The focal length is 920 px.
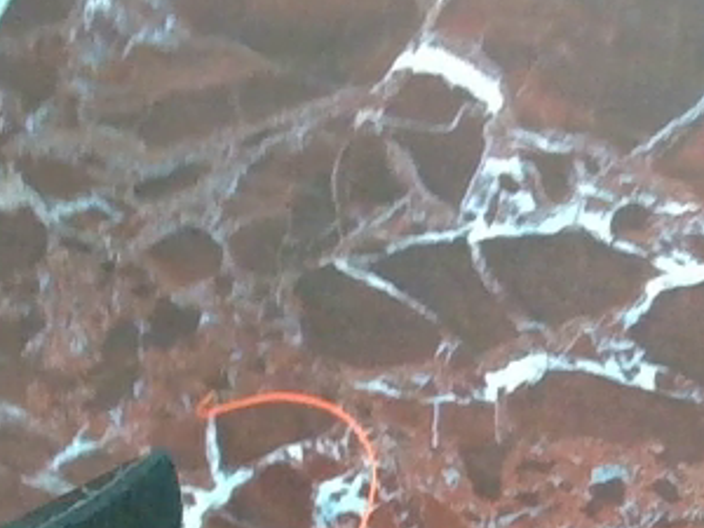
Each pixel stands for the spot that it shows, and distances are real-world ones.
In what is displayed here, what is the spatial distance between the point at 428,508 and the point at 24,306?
0.652ft

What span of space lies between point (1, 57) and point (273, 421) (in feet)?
0.791

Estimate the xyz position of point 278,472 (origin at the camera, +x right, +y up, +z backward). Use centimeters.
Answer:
(-3.1, -8.8, -38.7)

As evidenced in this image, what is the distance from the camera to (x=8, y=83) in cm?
48.6

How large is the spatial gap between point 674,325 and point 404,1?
240 millimetres

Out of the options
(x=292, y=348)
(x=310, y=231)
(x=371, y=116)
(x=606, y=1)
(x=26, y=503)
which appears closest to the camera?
(x=26, y=503)

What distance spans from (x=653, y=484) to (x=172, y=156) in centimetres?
27.8

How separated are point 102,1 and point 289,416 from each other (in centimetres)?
25.8

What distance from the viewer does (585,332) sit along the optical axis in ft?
1.409

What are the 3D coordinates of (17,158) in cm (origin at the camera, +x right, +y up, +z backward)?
(-15.8, 4.9, -46.3)

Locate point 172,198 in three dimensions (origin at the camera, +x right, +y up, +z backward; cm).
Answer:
(-8.4, 3.0, -45.6)

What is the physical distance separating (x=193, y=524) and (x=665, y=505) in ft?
0.665

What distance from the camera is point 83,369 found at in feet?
1.336

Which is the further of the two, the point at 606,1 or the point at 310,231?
the point at 606,1

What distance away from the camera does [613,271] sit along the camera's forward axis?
44.9 cm

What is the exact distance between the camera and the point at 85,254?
43.7 centimetres

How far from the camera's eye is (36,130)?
18.59 inches

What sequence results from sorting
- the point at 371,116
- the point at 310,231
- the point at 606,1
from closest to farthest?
the point at 310,231
the point at 371,116
the point at 606,1

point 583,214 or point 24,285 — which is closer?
point 24,285

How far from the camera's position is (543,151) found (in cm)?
48.5

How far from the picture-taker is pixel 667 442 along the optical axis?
0.401 meters

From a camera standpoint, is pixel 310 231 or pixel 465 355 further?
pixel 310 231

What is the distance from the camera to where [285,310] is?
427 millimetres
